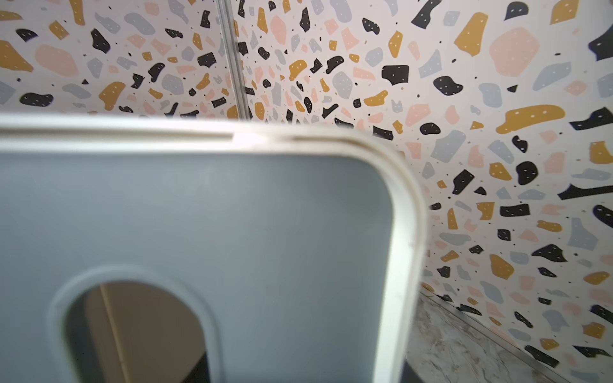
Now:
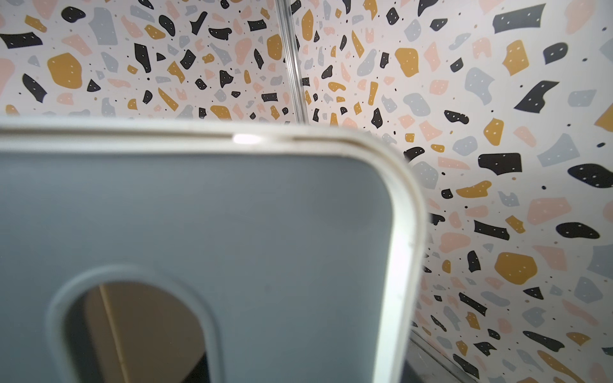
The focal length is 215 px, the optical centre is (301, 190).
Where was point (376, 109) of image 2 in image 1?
[304, 8]
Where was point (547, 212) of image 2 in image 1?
[417, 116]
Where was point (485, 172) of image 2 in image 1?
[385, 83]
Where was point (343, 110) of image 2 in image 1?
[271, 5]
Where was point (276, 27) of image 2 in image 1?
out of view
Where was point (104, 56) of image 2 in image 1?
out of view
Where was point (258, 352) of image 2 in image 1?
moved
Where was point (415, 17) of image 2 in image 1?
out of view
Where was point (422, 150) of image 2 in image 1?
[342, 60]
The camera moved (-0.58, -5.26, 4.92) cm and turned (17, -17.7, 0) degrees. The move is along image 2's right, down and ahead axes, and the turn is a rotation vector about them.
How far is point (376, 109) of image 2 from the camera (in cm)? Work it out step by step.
Match in image 1: (304, 8)
Lens distortion: small, but non-square pixels can throw off triangulation
Estimated depth ≈ 51.5 cm
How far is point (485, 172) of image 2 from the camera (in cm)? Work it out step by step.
Match in image 1: (385, 83)
Lens distortion: small, but non-square pixels can throw off triangulation
Estimated depth ≈ 38.1 cm
